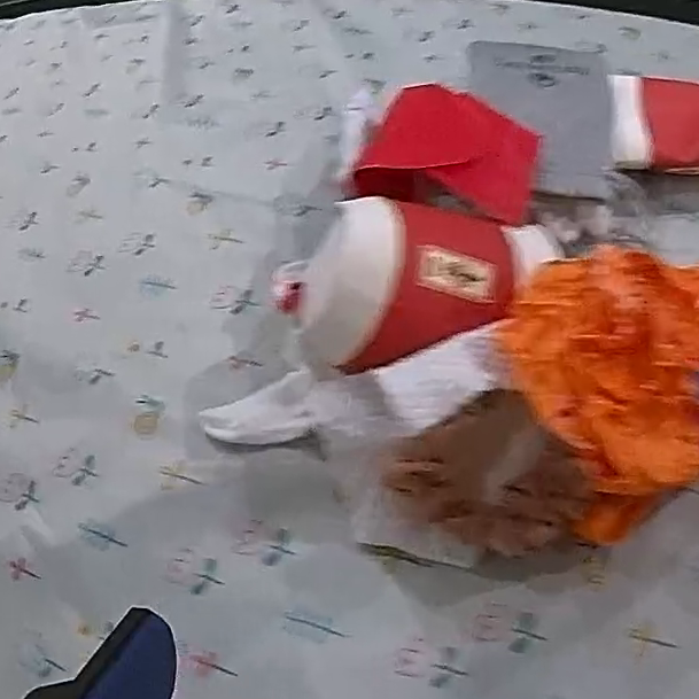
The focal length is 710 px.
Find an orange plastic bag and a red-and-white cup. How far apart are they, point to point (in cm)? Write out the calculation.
Orange plastic bag: pixel (631, 355), depth ≈ 21.9 cm
Red-and-white cup: pixel (402, 277), depth ≈ 22.8 cm
Difference across the image ≈ 7.8 cm
Depth difference = 22.8 - 21.9 = 0.9 cm
Total distance = sqrt(difference across the image^2 + depth difference^2) = sqrt(7.8^2 + 0.9^2) = 7.9 cm
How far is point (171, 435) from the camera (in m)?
0.287
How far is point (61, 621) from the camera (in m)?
0.243
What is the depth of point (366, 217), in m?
0.228
